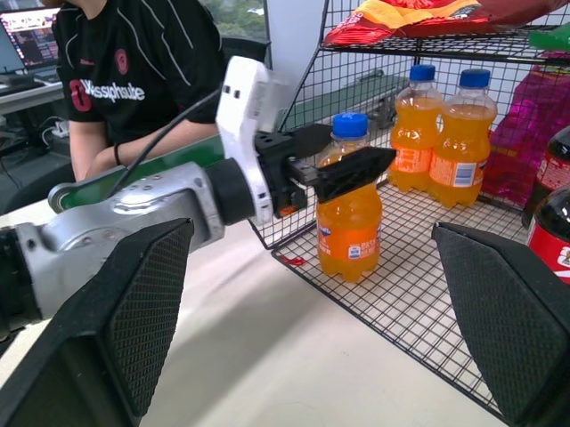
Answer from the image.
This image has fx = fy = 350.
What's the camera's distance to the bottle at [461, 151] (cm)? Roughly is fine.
40 centimetres, roughly.
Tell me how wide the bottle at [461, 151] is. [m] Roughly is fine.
About 0.05 metres.
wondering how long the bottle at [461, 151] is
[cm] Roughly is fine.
My estimate is 16 centimetres.
